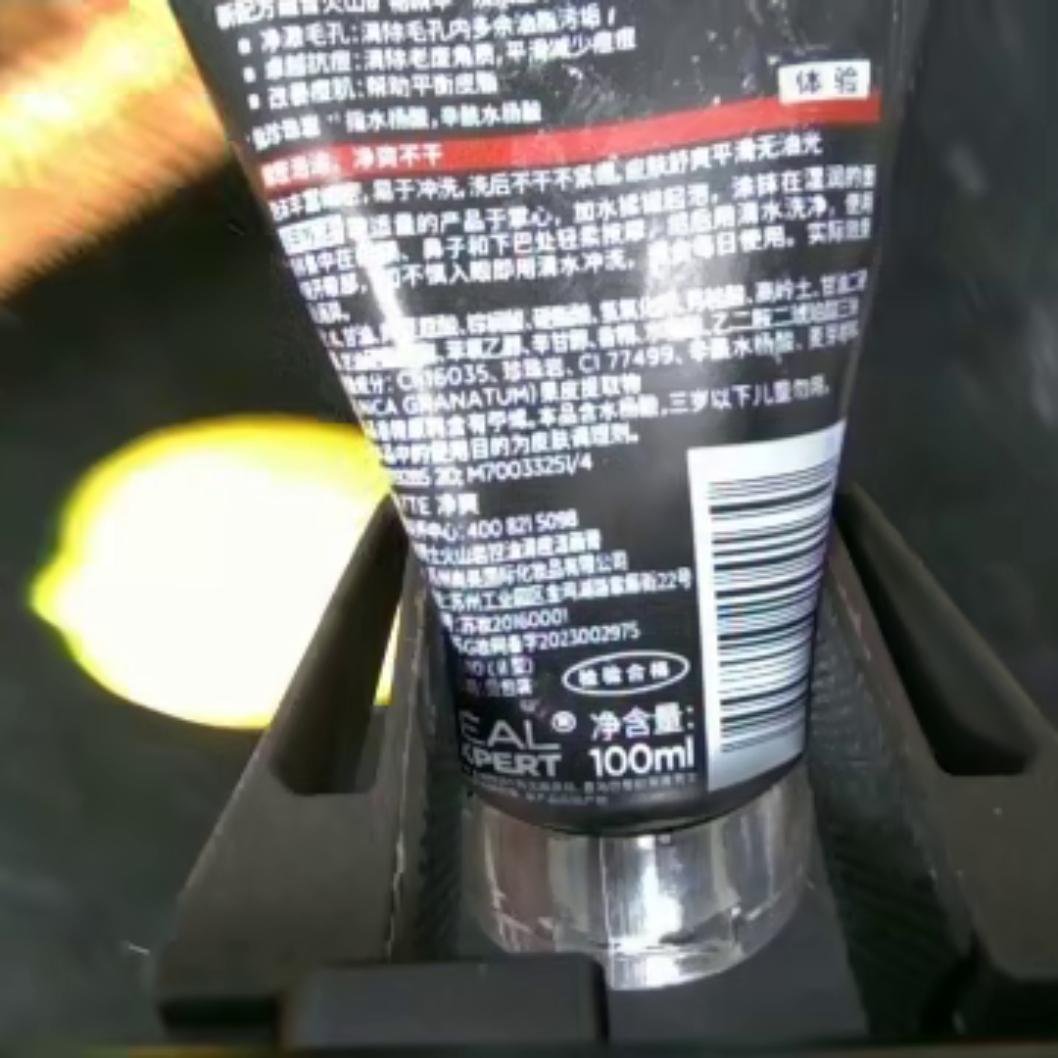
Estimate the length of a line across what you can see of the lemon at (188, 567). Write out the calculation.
Real size ≈ 6.3 cm
Edge pixels: (124, 697), (263, 418)
Size in the image = sqrt((263 - 124)^2 + (697 - 418)^2) = 312 px
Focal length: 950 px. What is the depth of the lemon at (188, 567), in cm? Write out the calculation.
Depth = focal length * real size / size in the image = 950 * 6.3 / 312 = 19.2 cm
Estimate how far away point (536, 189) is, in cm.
7.5
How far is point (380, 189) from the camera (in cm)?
7.5
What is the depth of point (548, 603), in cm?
9.0
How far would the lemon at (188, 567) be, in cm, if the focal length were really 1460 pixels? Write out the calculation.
Depth = focal length * real size / size in the image = 1460 * 6.3 / 312 = 29.5 cm
